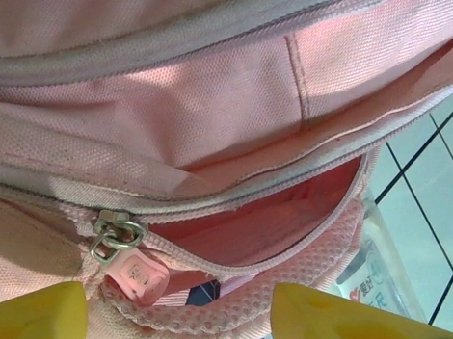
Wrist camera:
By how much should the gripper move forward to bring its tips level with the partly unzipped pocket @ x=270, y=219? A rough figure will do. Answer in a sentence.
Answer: The along-axis distance from the fingertips to the partly unzipped pocket @ x=270, y=219 works out to 4 centimetres.
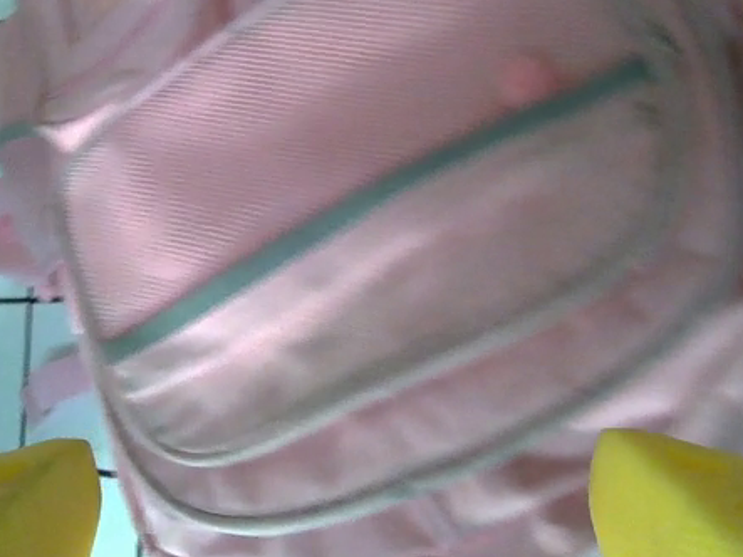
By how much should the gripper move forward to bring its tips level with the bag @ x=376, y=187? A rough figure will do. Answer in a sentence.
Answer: The along-axis distance from the fingertips to the bag @ x=376, y=187 works out to 12 centimetres.
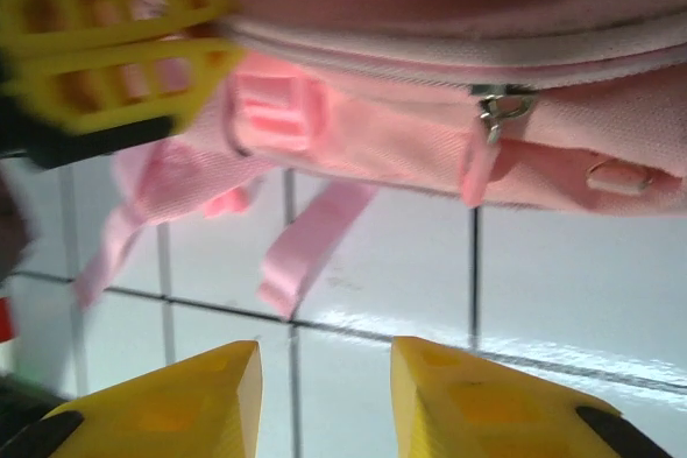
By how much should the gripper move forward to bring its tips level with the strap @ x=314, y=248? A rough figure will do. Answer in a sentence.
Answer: The along-axis distance from the fingertips to the strap @ x=314, y=248 works out to 14 centimetres.
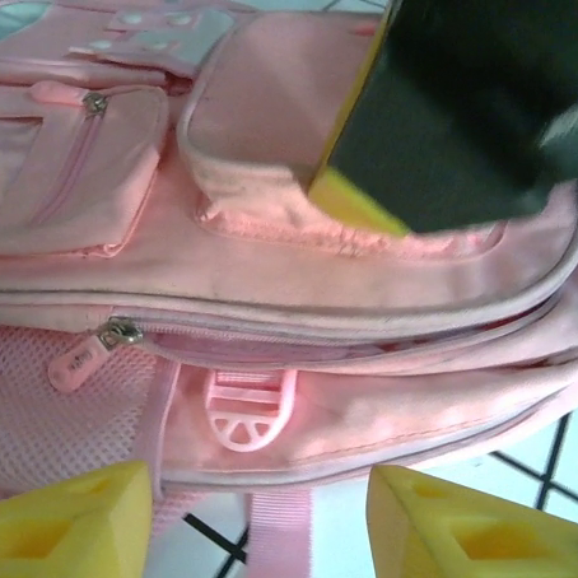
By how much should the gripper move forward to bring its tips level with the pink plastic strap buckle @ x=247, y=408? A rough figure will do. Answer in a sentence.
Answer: The along-axis distance from the fingertips to the pink plastic strap buckle @ x=247, y=408 works out to 8 centimetres.
